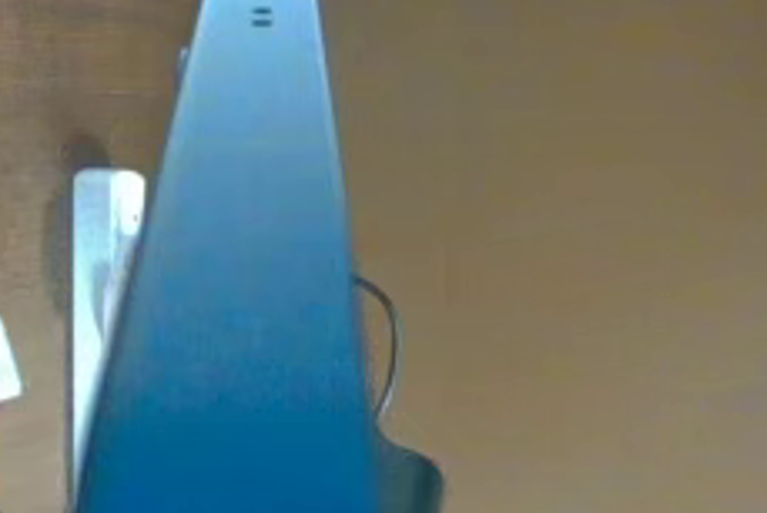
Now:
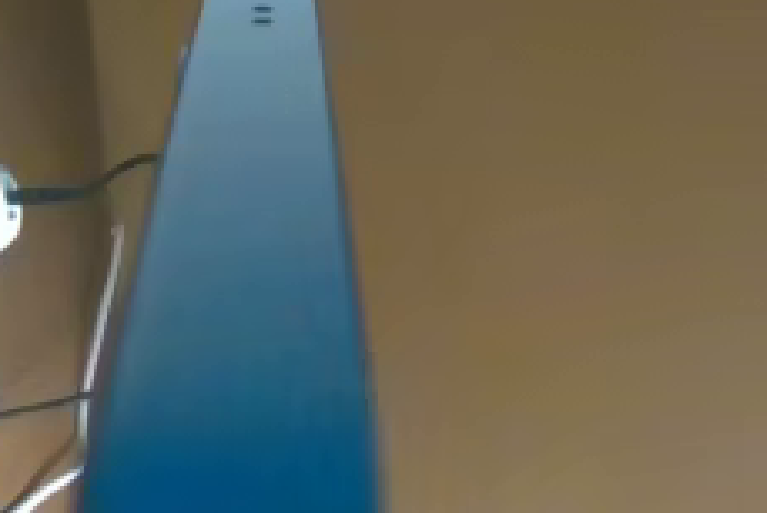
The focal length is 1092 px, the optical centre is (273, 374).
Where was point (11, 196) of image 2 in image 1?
hidden
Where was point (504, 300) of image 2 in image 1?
[626, 445]
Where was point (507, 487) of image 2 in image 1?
out of view
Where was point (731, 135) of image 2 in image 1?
out of view
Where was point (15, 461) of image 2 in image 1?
out of view
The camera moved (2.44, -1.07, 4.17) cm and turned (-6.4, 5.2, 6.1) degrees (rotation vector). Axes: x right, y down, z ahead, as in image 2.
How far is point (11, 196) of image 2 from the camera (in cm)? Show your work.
Match in image 1: hidden, so can't triangulate
Depth ≈ 58.9 cm
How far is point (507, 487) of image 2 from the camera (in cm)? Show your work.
Match in image 1: out of view, so can't triangulate
Depth ≈ 100.2 cm
